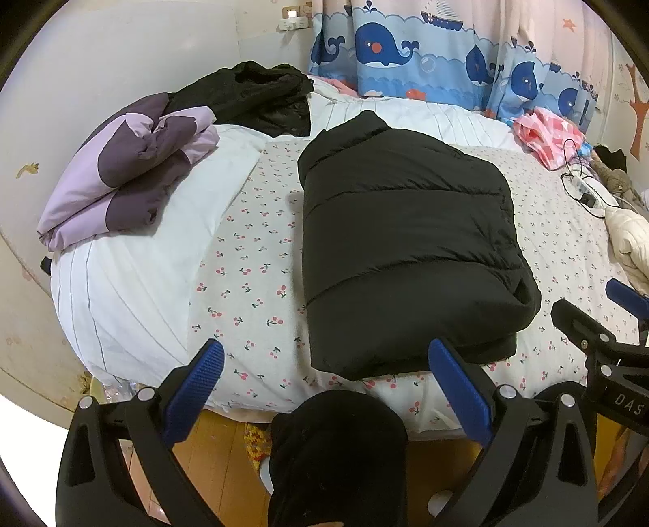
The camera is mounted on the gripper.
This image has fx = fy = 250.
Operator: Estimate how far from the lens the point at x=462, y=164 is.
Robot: roughly 0.267 m
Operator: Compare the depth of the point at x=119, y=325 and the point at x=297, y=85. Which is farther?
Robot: the point at x=297, y=85
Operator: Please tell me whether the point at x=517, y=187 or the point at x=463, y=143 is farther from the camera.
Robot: the point at x=463, y=143
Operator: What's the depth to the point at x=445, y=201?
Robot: roughly 0.228 m
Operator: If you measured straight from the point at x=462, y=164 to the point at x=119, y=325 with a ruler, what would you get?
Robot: roughly 0.511 m
